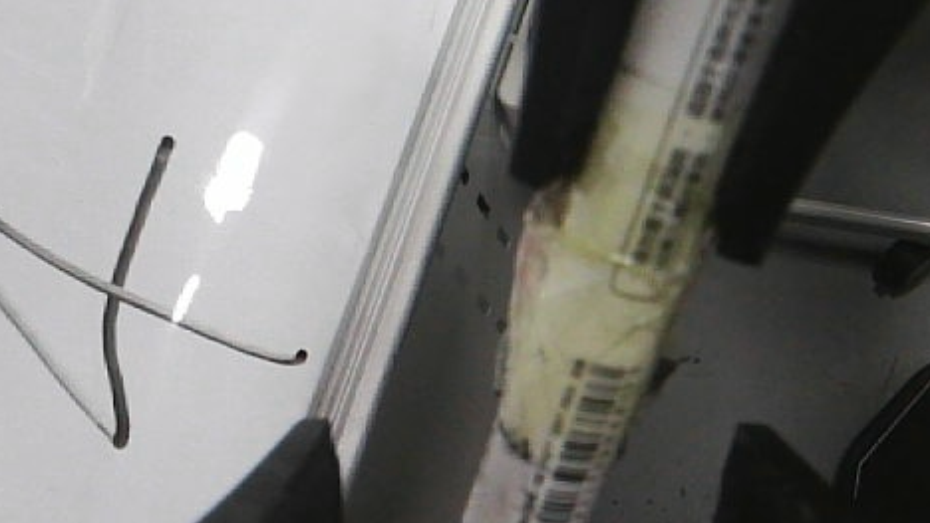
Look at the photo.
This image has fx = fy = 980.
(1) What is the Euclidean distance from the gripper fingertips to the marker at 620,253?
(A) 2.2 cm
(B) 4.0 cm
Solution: (B)
